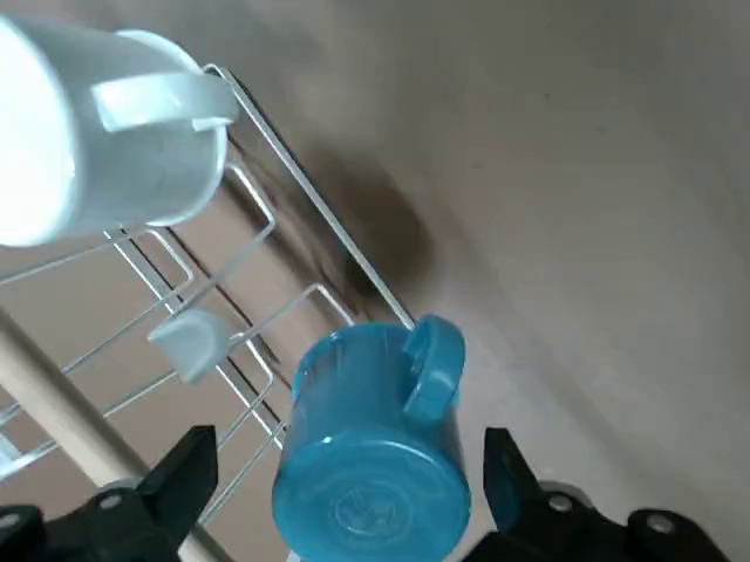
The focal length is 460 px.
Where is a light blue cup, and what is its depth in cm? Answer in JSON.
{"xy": [375, 458], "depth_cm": 13.8}
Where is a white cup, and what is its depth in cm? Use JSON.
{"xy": [106, 130], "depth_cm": 12.8}
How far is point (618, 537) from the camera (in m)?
0.093
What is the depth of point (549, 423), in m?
0.307
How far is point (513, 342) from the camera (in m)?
0.294
